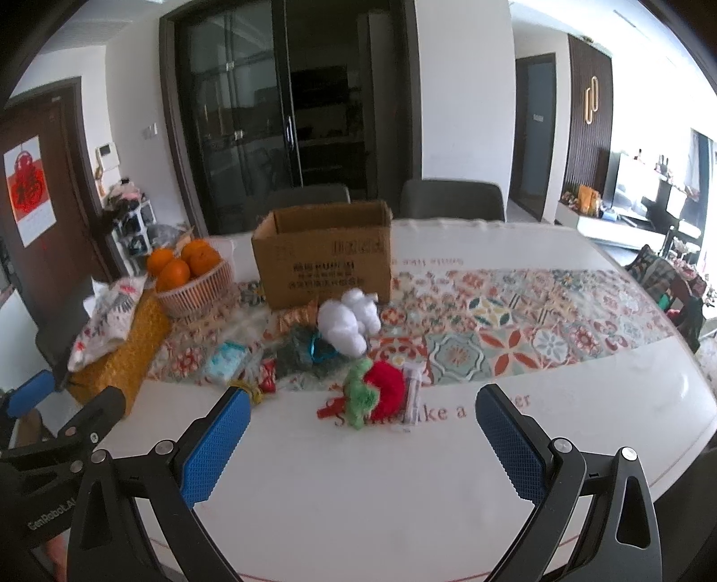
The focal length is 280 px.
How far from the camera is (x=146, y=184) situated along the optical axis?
1.371 meters

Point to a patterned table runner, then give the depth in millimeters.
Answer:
(516, 322), 450 millimeters

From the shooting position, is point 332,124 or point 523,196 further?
point 523,196

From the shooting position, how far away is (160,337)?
1.488ft

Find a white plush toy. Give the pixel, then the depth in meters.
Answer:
(347, 320), 0.383 meters

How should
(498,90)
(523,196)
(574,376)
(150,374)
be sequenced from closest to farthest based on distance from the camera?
(574,376) < (150,374) < (498,90) < (523,196)

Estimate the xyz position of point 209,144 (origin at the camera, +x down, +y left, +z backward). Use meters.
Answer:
(-1.075, 1.002, -1.374)

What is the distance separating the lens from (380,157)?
5.270 feet

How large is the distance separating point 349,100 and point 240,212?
1061mm

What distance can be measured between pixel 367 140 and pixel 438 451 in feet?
5.832

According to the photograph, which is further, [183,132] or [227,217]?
[227,217]

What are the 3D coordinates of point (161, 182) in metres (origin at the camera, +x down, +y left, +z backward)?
(-0.871, 1.386, -1.386)

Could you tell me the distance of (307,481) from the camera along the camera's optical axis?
0.273m

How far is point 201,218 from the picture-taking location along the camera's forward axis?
1.654 meters

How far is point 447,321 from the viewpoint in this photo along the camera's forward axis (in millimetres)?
466

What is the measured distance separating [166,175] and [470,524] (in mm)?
2173

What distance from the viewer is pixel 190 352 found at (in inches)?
17.32

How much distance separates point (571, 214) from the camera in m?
1.982

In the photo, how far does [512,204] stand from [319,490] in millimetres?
3875
